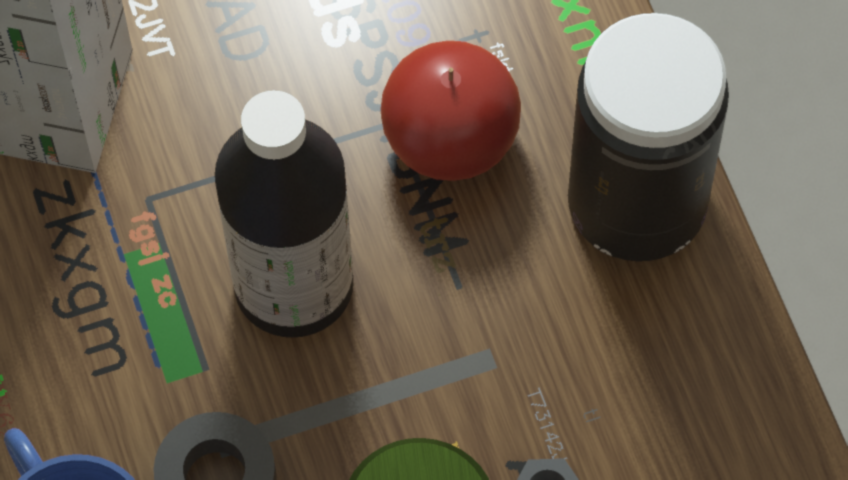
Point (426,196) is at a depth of 4.8 ft.
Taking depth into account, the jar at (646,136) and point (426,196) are 0.6 ft apart.
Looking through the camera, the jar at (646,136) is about 4.3 ft away.
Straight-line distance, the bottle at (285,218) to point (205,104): 0.7 ft.
